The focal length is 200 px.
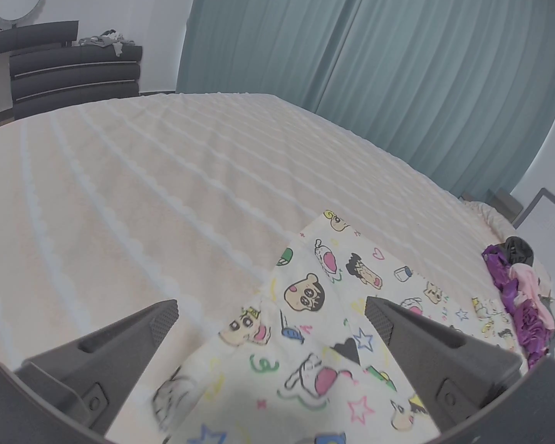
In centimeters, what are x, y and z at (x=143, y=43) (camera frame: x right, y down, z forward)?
(-121.6, -159.4, 114.9)

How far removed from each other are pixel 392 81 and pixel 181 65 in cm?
199.5

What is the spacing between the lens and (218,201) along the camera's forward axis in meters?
0.272

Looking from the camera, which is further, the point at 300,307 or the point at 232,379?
the point at 300,307

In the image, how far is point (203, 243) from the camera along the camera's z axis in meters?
0.214

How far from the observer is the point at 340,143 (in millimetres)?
760

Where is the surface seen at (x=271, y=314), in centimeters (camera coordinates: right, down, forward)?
(-0.5, 8.6, 17.8)

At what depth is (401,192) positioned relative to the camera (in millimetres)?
593

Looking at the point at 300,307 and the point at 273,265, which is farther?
the point at 273,265

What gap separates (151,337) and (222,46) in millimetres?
2095

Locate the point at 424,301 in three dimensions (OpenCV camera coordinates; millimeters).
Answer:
(224, 124, 255)

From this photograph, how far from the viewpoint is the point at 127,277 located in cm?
15.3

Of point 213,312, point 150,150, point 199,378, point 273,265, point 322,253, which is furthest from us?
point 150,150

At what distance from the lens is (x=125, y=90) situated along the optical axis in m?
1.284

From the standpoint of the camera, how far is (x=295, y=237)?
269 mm

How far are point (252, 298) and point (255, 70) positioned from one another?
1787 millimetres

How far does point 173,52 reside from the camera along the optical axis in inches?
56.33

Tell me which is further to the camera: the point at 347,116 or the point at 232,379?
the point at 347,116

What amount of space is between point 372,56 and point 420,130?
2.033 feet

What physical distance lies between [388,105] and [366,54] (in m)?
0.391

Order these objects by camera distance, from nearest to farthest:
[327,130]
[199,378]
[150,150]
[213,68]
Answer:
[199,378] < [150,150] < [327,130] < [213,68]

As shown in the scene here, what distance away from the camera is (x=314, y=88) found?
1295 mm

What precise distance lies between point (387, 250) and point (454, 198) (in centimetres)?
100.4
